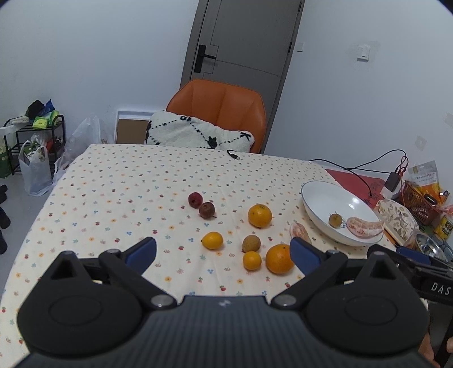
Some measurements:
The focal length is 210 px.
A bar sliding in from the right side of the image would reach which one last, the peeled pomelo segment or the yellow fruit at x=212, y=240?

the yellow fruit

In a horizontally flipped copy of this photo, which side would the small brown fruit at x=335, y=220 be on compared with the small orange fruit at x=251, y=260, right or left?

left

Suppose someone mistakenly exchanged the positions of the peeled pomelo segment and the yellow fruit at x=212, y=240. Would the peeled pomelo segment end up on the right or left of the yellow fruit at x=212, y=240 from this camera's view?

left

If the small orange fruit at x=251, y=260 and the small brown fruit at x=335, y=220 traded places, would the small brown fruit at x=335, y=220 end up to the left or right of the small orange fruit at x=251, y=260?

left

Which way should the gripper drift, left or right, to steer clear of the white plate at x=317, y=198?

left

